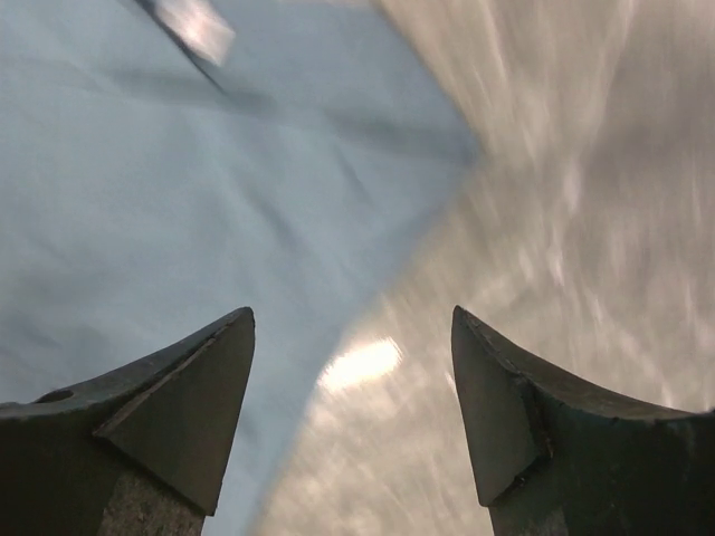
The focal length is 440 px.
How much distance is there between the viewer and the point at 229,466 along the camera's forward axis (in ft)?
0.97

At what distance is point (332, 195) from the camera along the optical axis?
244 millimetres

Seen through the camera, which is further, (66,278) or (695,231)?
(66,278)

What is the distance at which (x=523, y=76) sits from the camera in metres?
0.22

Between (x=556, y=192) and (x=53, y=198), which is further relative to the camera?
(x=53, y=198)

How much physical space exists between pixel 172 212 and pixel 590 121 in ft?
0.77

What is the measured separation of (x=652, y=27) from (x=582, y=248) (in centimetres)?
10.8

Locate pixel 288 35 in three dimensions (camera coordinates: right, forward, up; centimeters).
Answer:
(-4.1, 22.9, 12.1)

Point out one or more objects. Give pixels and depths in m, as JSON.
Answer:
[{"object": "shirt", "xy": [168, 201], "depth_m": 0.259}]

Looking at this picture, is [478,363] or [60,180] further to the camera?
[60,180]

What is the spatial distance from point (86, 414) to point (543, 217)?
0.719 ft

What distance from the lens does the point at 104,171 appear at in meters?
0.26

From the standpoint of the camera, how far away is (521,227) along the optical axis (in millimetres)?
233

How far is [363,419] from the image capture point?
27.2 cm

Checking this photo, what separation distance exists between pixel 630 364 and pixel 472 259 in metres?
0.10

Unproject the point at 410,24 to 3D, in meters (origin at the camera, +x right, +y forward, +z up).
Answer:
(0.022, 0.219, 0.122)

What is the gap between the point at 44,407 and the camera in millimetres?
67

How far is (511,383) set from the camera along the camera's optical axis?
8.6 cm
